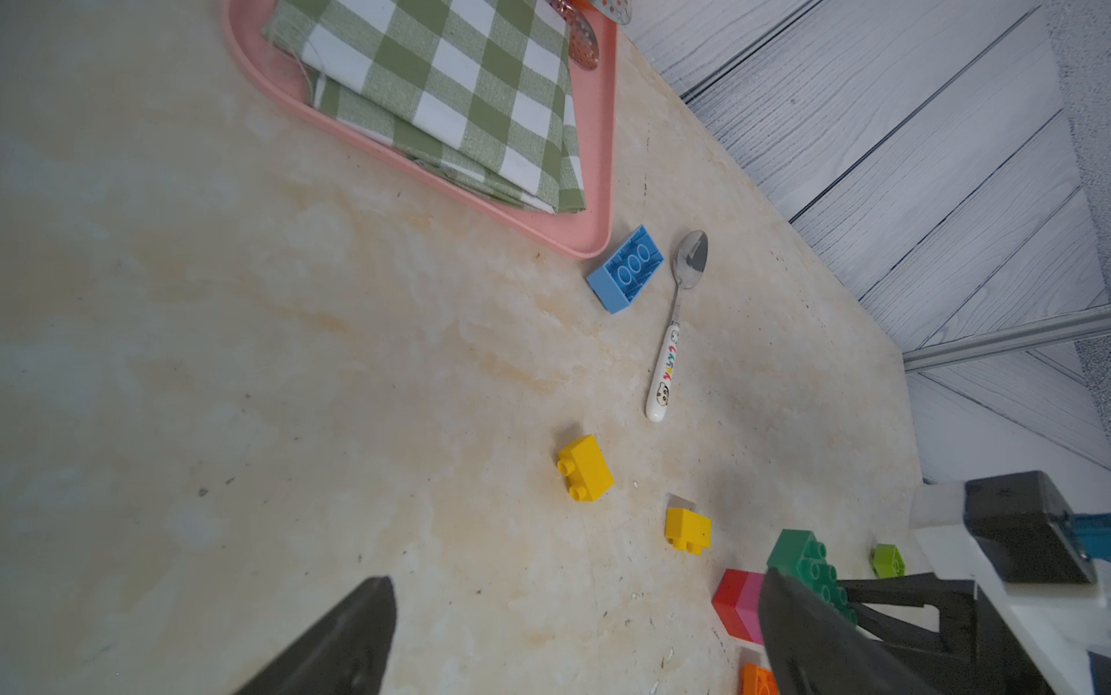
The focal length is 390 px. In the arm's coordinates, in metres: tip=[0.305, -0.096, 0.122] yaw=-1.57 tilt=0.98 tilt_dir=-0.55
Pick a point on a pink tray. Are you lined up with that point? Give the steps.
Pink tray: at (576, 235)
Where the gripper would land, going straight down: (419, 551)
Gap right in the image ~ 0.088 m
Gap up in the image ~ 0.192 m
Image right, in the arm's axes = (cos(yaw), sin(yaw)) = (cos(-1.57), sin(-1.57)) = (0.001, -1.000)
Image up, in the arm's axes = (-sin(yaw), cos(yaw)) = (1.000, 0.001)
Move = gap right * image right + gap up * image up = 0.088 * (0.001, -1.000) + 0.192 * (1.000, 0.001) = (0.192, -0.088) m
New position = tip + move = (0.305, -0.096) + (0.192, -0.088) = (0.497, -0.184) m
Distance to move = sqrt(0.192**2 + (-0.088)**2) = 0.211 m
Lined up (within 0.02 m)? 0.211 >= 0.02, so no
